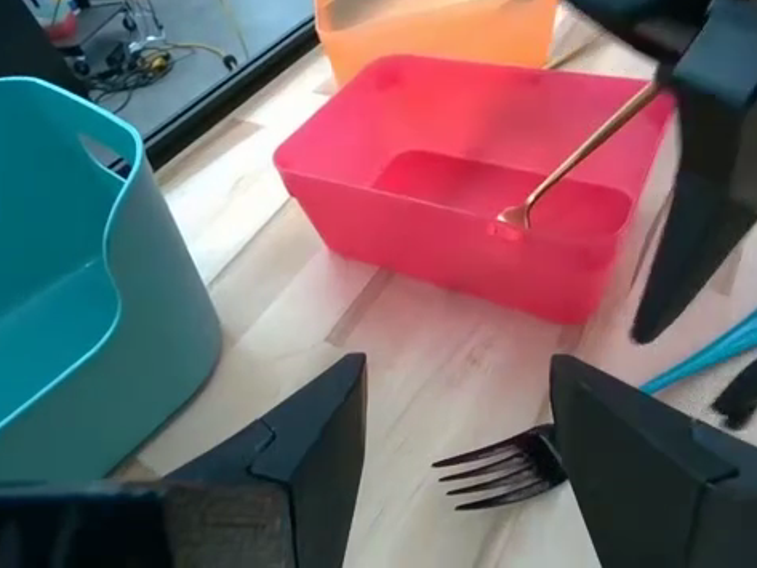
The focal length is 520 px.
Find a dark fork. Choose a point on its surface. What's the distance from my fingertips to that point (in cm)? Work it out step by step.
Where the fingertips would meet: at (460, 375), depth ~ 11.0 cm
Dark fork: at (503, 463), depth ~ 22.1 cm
Forward = object depth - fingertip depth = 22.1 - 11.0 = 11.1 cm
Right of the fingertips ~ 2.8 cm
Down from the fingertips ~ 5.7 cm
Straight-line distance = sqrt(forward**2 + right**2 + down**2) = sqrt(11.1**2 + 2.8**2 + 5.7**2) = 12.8 cm
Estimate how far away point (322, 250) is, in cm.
32.4
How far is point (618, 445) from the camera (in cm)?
7.7
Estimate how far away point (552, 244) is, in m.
0.211
